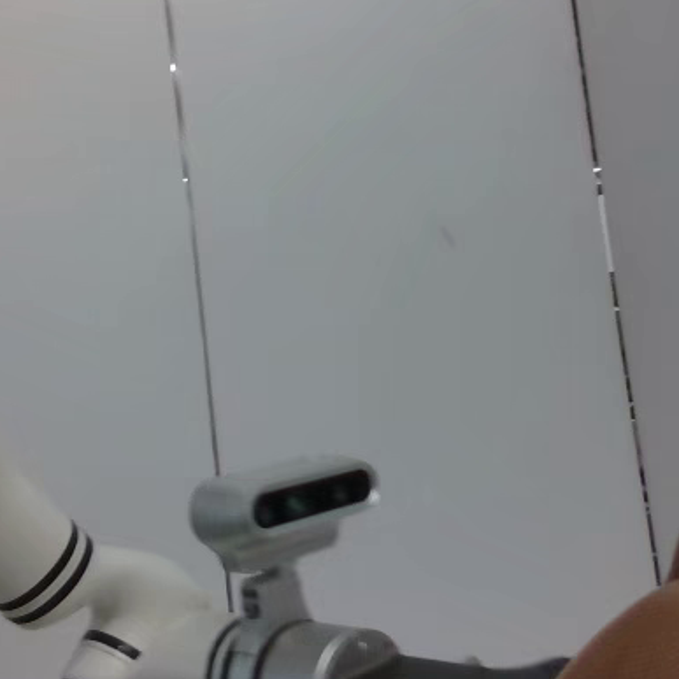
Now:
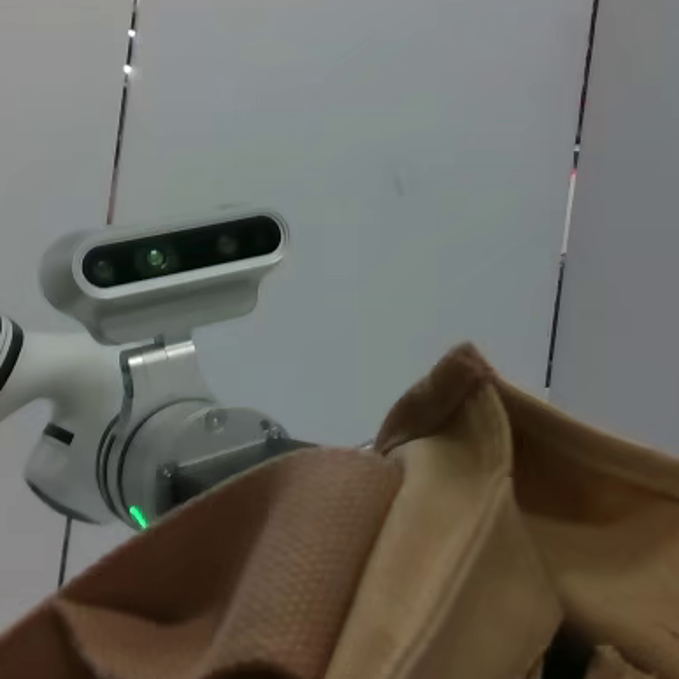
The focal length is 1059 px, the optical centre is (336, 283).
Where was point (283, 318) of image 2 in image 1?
[376, 380]
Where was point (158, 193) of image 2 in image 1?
[240, 297]
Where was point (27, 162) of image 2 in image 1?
[122, 298]
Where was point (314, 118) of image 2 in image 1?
[358, 196]
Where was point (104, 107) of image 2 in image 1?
[176, 234]
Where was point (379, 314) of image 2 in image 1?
[461, 356]
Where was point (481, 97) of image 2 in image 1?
[498, 141]
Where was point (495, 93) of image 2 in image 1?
[510, 135]
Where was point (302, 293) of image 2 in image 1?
[388, 354]
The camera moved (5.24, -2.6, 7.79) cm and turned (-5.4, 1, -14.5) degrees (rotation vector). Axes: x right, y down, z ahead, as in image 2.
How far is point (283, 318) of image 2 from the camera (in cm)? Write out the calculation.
Same point in image 1: (376, 380)
Lens distortion: small
With the camera's turn undone = (376, 380) rotated by (5.4, -1, 14.5) degrees = (345, 286)
Shift in x = 345 - 283 = 62 px
Pixels from centre = 345 - 336 = 9 px
Depth = (focal length * move right - pixels from centre * move ahead) / shift = (1059 * 5.24 - 9 * 7.79) / 62 = (5549.16 - 70.11) / 62 = 5479.05 / 62 = 88.4 cm
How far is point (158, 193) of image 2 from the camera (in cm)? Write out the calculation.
Same point in image 1: (240, 297)
Lens distortion: small
With the camera's turn undone = (240, 297) rotated by (5.4, -1, 14.5) degrees = (233, 171)
Shift in x = 233 - 158 = 75 px
Pixels from centre = 233 - 336 = -103 px
Depth = (focal length * move right - pixels from centre * move ahead) / shift = (1059 * 5.24 - (-103) * 7.79) / 75 = (5549.16 - (-802.37)) / 75 = 6351.53 / 75 = 84.7 cm
